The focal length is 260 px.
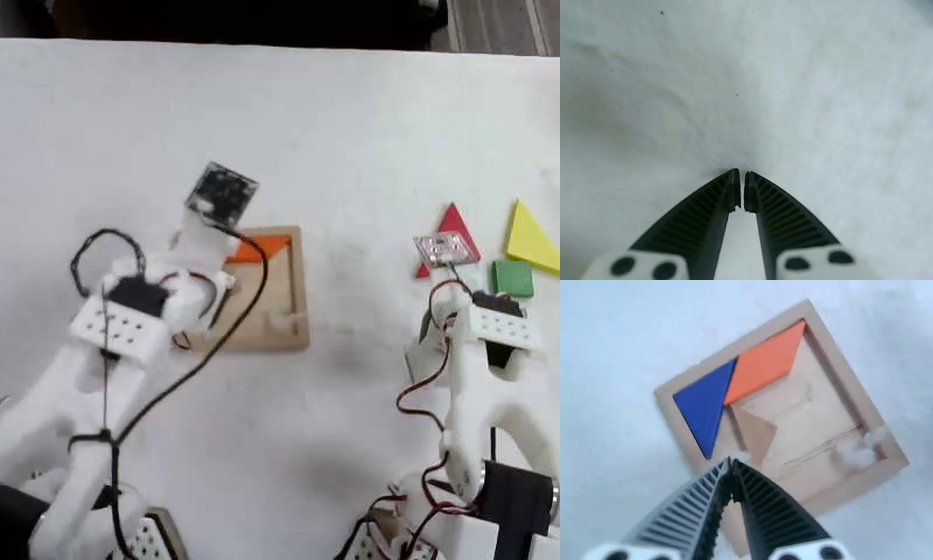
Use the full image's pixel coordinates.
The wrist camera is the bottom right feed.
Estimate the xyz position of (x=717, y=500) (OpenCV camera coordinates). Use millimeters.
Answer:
(-11, 31, 105)

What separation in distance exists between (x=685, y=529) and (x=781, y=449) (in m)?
0.100

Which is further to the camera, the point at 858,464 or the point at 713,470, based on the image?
the point at 858,464

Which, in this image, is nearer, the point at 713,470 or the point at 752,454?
the point at 713,470

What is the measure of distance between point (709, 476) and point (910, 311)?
0.165 metres

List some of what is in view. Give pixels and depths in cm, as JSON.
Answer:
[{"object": "orange parallelogram", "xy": [767, 359], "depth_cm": 17.5}, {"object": "blue triangle", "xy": [703, 405], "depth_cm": 17.6}, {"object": "tan triangle", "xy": [756, 435], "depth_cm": 17.6}]

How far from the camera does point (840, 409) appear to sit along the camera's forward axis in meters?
0.172

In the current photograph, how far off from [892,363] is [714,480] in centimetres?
13.8

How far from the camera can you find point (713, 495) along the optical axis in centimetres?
10.2

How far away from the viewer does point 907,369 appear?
0.170 m

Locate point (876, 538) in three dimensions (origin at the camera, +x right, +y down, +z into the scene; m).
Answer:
(0.082, 0.073, 0.166)

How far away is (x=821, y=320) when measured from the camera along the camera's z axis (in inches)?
6.77

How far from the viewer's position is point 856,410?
17.0 cm

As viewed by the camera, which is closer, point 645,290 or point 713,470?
point 713,470

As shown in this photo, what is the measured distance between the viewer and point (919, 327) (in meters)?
0.170

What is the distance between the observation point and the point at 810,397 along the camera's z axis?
17.3 centimetres

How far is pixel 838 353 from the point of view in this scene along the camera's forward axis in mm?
170

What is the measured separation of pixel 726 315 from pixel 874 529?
168 millimetres
